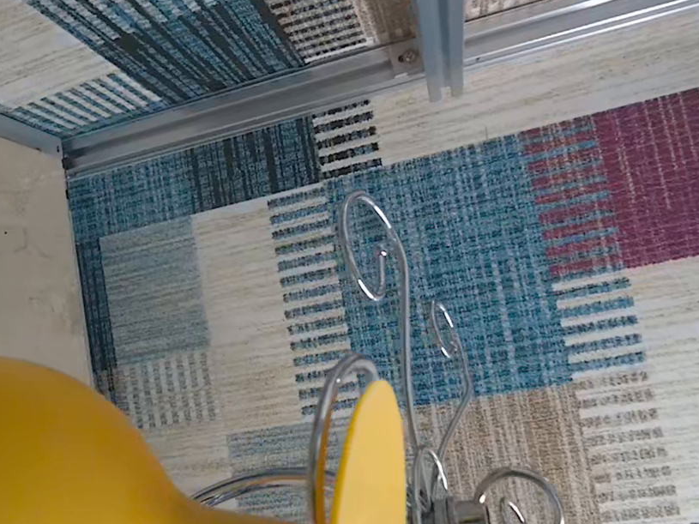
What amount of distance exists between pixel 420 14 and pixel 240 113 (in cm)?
24.9

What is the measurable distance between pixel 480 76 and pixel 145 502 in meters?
0.490

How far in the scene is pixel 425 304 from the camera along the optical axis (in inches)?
21.39

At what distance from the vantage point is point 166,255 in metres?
0.604

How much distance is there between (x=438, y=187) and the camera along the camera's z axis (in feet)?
1.799

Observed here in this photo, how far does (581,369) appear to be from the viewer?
0.508 metres

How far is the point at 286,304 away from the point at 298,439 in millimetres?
125

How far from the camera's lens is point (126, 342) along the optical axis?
0.607 meters

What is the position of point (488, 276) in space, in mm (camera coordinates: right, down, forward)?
(126, 13, 532)

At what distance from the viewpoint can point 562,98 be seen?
1.738ft

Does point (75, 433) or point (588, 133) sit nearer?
point (75, 433)

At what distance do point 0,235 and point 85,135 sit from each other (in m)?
0.166

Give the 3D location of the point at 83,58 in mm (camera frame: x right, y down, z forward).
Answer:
(-215, -153, 464)

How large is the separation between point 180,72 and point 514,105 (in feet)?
1.001

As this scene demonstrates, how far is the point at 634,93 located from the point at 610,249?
13.2cm

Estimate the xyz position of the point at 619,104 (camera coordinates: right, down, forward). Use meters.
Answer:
(0.239, -0.131, 0.519)

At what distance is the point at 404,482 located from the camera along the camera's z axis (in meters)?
0.161

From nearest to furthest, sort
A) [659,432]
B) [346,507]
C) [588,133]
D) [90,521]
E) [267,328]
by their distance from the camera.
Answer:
[346,507]
[90,521]
[659,432]
[588,133]
[267,328]

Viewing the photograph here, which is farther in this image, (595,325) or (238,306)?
(238,306)

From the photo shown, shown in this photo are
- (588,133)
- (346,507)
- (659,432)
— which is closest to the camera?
(346,507)

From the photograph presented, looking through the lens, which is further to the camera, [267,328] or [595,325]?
[267,328]

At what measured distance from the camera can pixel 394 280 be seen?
551 mm

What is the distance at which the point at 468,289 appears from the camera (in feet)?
1.757
